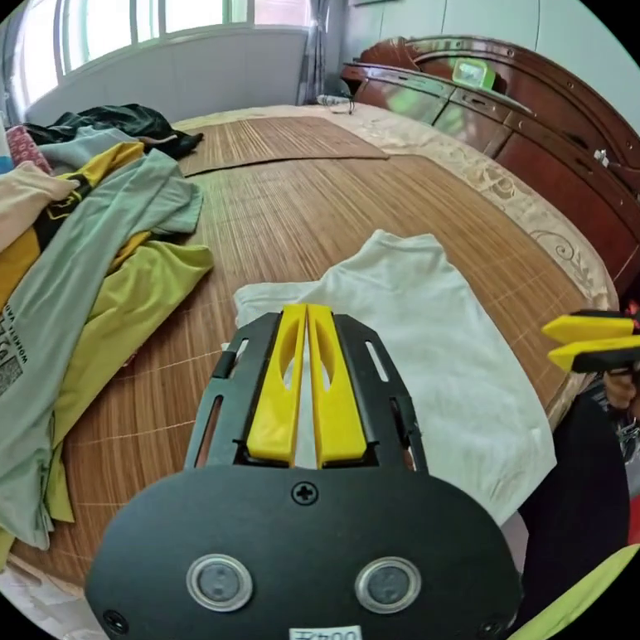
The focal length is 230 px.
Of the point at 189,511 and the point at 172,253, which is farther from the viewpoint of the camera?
the point at 172,253

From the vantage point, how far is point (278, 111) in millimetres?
1282

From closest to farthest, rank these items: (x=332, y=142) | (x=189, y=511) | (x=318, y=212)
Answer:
(x=189, y=511) < (x=318, y=212) < (x=332, y=142)

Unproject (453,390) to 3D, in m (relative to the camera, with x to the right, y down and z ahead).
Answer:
(0.192, 0.100, 0.298)

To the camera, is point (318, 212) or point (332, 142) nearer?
point (318, 212)

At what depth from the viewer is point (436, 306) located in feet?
1.237

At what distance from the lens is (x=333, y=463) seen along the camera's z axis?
63mm

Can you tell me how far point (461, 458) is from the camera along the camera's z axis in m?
0.245

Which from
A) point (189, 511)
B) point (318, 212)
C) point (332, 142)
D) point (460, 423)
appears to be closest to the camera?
point (189, 511)

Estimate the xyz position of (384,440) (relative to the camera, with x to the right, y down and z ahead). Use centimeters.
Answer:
(2.0, 3.7, 6.6)

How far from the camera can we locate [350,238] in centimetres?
49.6

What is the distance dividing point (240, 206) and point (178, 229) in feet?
0.565

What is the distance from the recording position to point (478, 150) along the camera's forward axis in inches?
33.74

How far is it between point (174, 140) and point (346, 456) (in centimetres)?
117.4

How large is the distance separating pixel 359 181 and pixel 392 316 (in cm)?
53.8

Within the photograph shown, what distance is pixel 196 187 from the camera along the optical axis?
22.24 inches

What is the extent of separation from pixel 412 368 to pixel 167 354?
0.363 m

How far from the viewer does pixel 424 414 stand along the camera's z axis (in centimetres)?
27.2

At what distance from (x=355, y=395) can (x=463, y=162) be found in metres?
1.301

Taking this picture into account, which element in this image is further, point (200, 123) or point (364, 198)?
point (200, 123)

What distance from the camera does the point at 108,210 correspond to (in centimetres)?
29.9

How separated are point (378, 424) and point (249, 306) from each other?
0.978 feet

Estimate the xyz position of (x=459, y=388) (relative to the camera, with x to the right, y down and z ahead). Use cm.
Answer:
(20.3, 9.9, 30.0)
